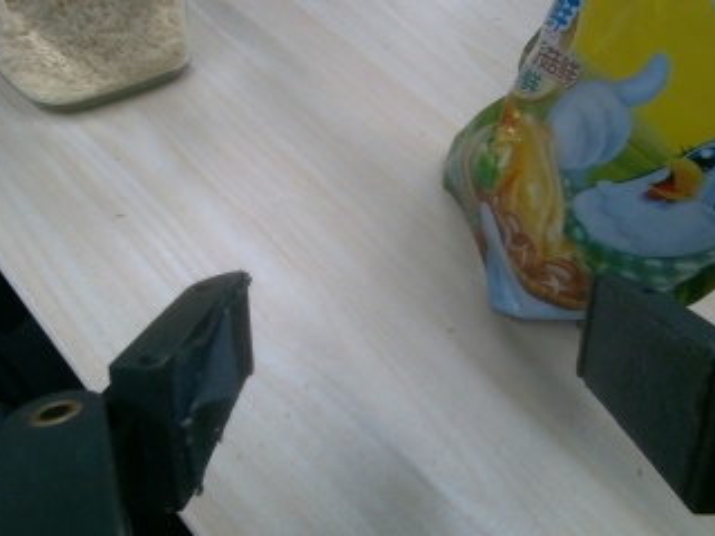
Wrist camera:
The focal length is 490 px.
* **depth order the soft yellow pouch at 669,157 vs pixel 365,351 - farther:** pixel 365,351
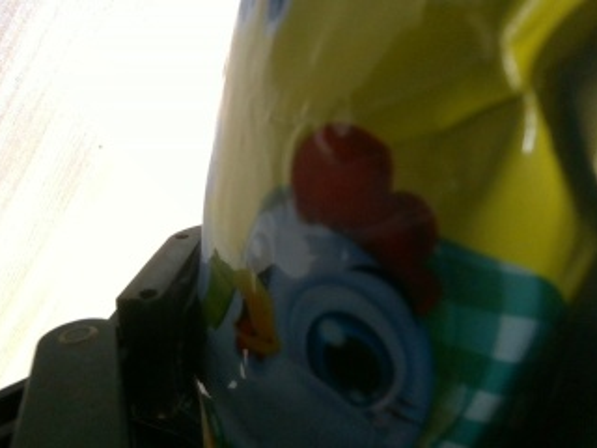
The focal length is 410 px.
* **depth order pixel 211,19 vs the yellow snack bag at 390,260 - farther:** pixel 211,19
